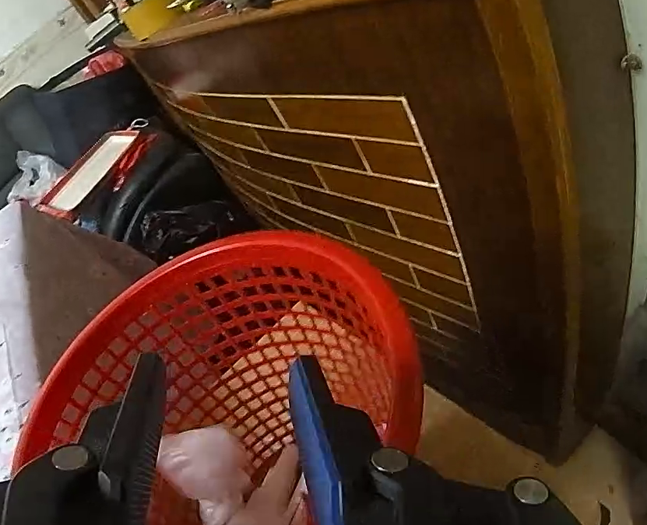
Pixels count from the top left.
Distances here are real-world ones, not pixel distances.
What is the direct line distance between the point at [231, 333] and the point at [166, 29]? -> As the crow flies, the point at [231, 333] to the point at [166, 29] is 49.9cm.
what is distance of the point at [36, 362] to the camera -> Along the camera's viewing axis, the point at [36, 362] is 33.4cm out.
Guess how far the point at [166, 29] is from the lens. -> The point at [166, 29] sits 57.9cm from the camera.
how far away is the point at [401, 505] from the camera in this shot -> The camera's distance to the point at [401, 505] comes out to 7.2cm.
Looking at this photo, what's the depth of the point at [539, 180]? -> From where the picture was taken, the point at [539, 180] is about 35.1cm away.
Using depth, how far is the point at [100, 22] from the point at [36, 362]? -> The distance separating the point at [100, 22] and the point at [36, 362] is roughly 94.4cm.
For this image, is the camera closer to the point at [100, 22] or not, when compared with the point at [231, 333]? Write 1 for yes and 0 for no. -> 0
